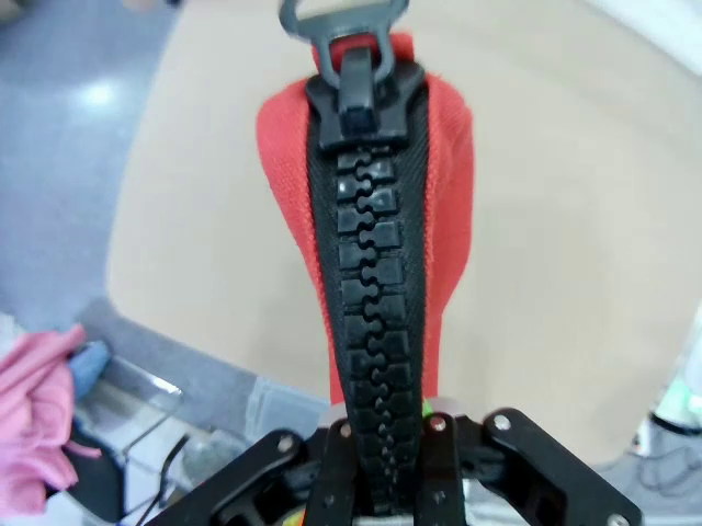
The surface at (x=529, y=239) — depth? 313mm
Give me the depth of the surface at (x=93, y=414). 1509mm
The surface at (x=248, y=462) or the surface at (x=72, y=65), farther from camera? the surface at (x=72, y=65)
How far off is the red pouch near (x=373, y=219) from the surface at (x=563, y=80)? 304mm
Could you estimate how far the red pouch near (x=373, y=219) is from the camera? 81mm
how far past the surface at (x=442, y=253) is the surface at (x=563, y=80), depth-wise 163mm
